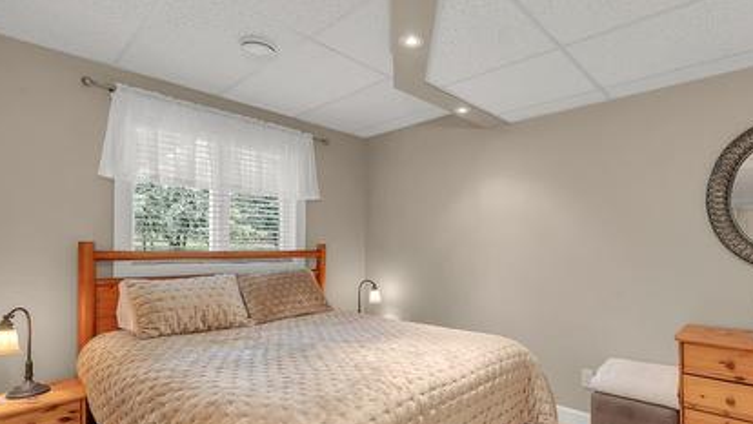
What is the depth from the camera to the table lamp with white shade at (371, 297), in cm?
406.2
